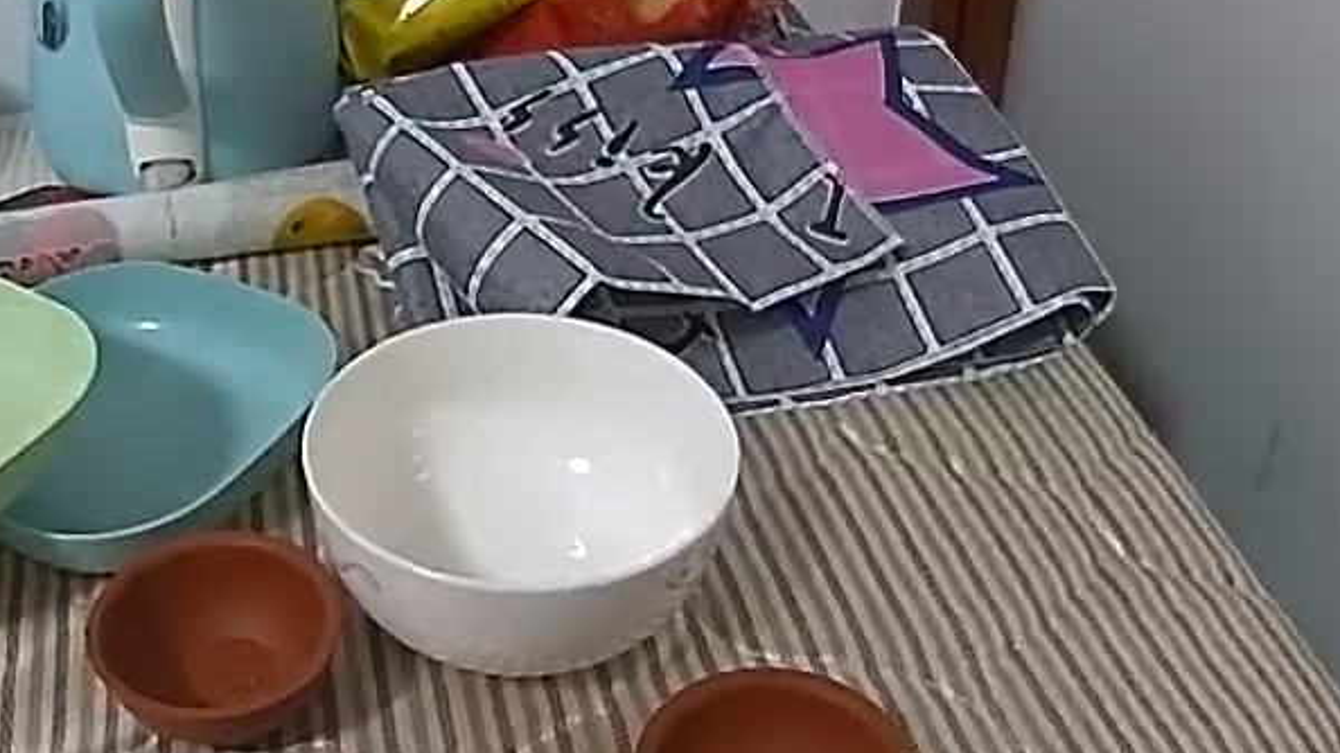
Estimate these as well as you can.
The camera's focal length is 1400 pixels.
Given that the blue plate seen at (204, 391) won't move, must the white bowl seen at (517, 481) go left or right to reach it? left
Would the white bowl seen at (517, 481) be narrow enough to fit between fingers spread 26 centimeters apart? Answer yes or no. yes
